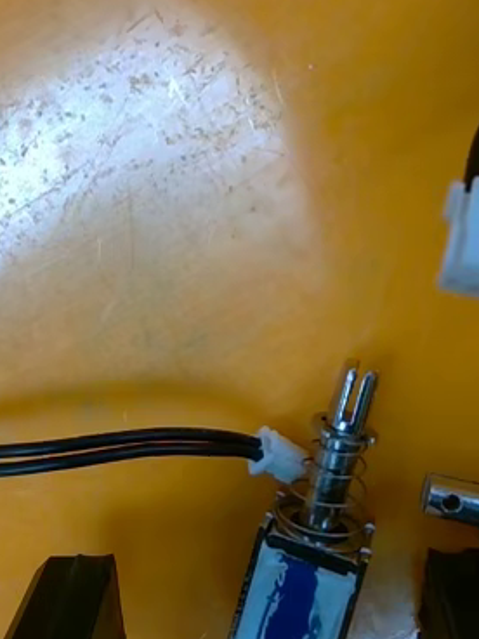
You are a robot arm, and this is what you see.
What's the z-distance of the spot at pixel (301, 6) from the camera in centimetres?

9.1 cm

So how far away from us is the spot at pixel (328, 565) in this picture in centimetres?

9.5 cm

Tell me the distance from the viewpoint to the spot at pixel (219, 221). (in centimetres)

9.9 cm

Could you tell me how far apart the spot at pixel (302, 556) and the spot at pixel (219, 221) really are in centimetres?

4.8 cm

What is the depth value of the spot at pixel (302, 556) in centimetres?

9.6 cm

